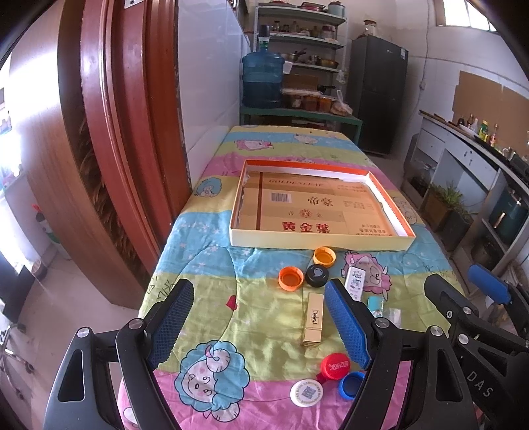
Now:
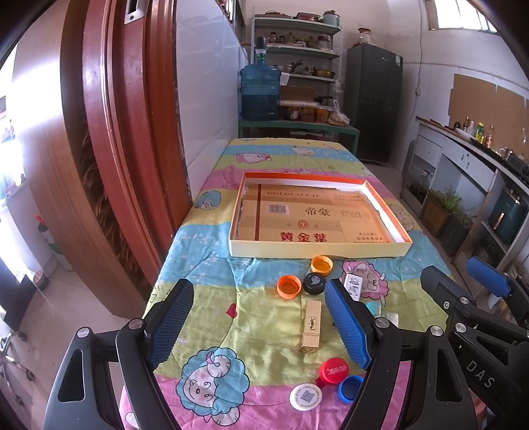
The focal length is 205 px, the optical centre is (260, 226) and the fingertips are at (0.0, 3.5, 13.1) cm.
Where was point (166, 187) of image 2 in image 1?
[165, 173]
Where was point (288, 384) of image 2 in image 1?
[288, 379]
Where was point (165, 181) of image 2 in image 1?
[164, 167]
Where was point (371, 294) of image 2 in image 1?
[374, 288]
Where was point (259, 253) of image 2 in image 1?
[260, 243]
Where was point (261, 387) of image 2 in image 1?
[261, 382]
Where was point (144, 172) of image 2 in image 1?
[143, 158]
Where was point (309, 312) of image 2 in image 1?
[312, 305]
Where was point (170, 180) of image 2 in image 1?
[169, 167]
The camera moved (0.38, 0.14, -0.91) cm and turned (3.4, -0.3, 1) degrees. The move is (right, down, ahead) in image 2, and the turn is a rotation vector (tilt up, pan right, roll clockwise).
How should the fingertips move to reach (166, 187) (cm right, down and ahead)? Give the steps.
Match in image 1: (165, 173)
Lens distortion: too large to triangulate
Depth ≈ 30.8 cm
Right of the camera ≈ -15.5 cm
Down from the camera ≈ -6.6 cm
From the fingertips = (right, down, depth) - fingertips = (-15.5, -6.6, 30.8) - (0.0, 3.5, 13.1) = (-15.5, -10.1, 17.7) cm
Between the fingers? no
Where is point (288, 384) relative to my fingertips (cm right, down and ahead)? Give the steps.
Match in image 1: (288, 379)
Lens distortion: too large to triangulate
Depth ≈ 15.7 cm
Right of the camera ≈ 2.7 cm
Down from the camera ≈ 15.6 cm
From the fingertips = (right, down, depth) - fingertips = (2.7, 15.6, 15.7) - (0.0, 3.5, 13.1) = (2.7, 12.1, 2.6) cm
Between the fingers? no
